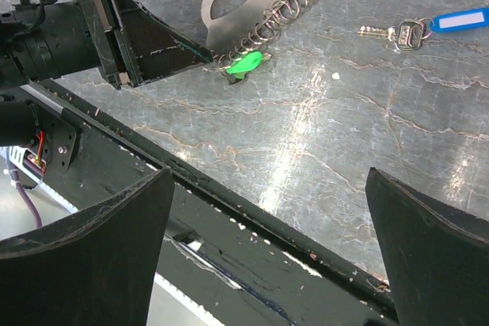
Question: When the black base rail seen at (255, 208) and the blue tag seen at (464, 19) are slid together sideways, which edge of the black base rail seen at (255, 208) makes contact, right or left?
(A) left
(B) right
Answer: B

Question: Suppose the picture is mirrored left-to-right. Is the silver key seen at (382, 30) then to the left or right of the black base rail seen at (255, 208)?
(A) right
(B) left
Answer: B

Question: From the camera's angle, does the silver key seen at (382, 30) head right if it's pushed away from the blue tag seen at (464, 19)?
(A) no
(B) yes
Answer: A

